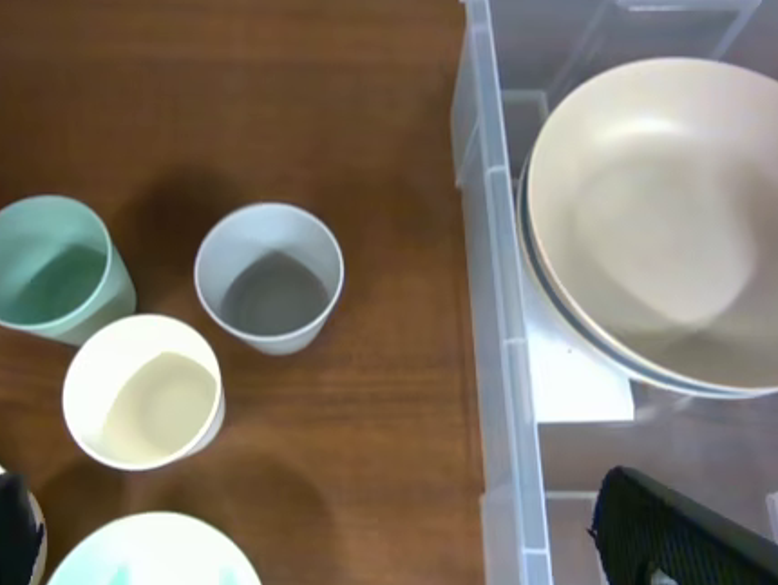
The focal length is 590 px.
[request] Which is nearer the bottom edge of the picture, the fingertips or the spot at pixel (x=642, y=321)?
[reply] the fingertips
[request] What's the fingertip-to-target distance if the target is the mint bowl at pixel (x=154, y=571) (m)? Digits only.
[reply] 0.288
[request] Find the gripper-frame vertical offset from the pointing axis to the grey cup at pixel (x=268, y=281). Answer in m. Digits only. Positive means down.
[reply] 0.090
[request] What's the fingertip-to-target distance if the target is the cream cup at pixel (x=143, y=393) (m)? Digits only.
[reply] 0.289
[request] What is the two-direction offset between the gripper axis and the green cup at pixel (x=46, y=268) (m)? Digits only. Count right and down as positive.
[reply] -0.174, 0.075
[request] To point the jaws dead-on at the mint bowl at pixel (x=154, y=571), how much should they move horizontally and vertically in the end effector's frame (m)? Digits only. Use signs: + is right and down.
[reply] -0.096, 0.218
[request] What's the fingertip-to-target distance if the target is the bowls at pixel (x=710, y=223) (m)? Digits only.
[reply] 0.387
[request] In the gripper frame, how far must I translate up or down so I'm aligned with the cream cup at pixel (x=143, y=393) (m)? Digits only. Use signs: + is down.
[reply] 0.141
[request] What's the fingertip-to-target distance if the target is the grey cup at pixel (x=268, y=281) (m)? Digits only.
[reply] 0.296
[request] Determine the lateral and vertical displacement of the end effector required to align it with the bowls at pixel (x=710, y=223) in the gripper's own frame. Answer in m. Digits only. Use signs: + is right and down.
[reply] 0.251, 0.052
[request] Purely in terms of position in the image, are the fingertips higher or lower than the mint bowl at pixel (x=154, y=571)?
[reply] higher
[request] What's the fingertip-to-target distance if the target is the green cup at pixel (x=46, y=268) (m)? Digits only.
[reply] 0.327
